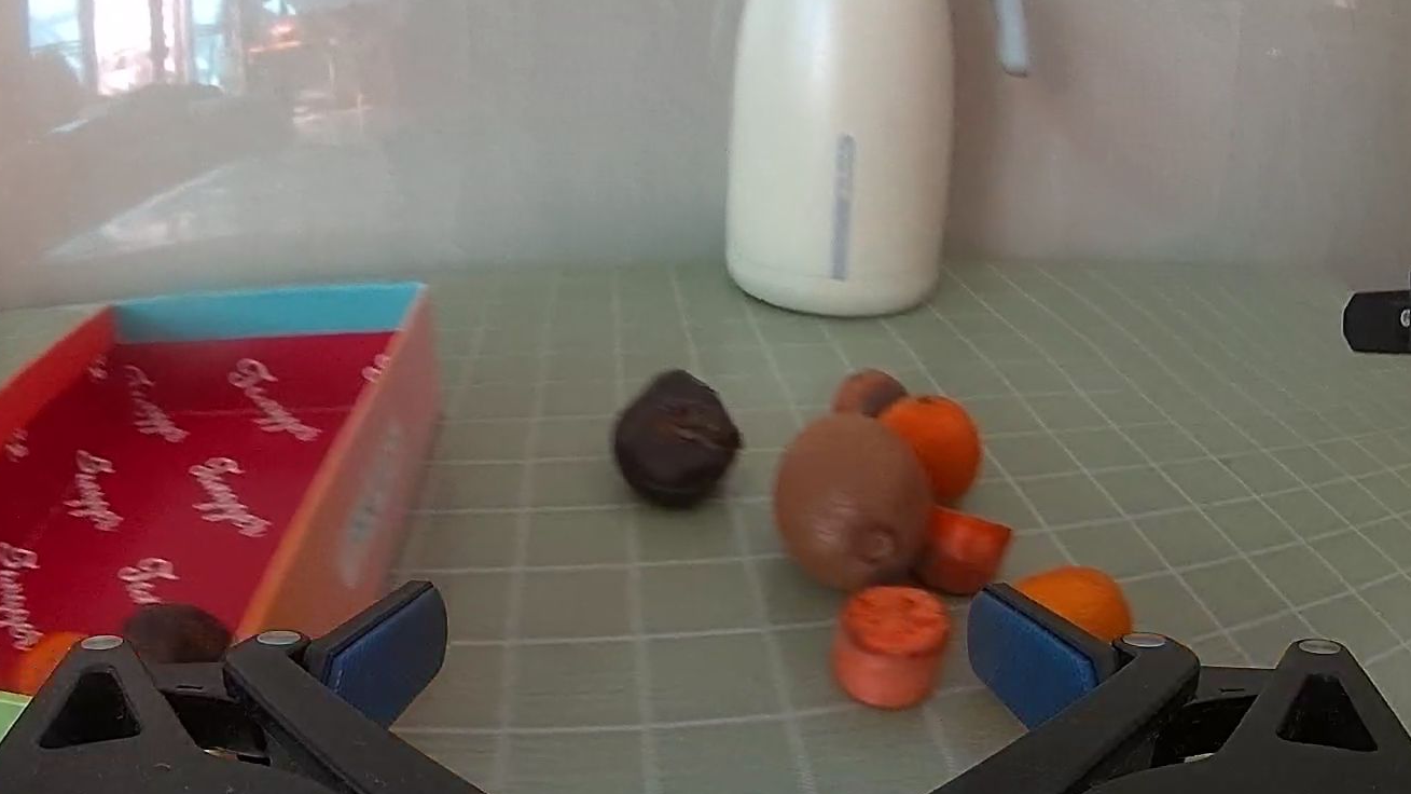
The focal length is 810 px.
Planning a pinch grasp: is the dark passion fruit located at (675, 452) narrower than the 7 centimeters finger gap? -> yes
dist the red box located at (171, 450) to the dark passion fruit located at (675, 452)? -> 22.2 centimeters
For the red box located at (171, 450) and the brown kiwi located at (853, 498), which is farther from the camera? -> the red box
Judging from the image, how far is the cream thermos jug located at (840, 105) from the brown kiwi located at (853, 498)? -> 24.8 centimeters
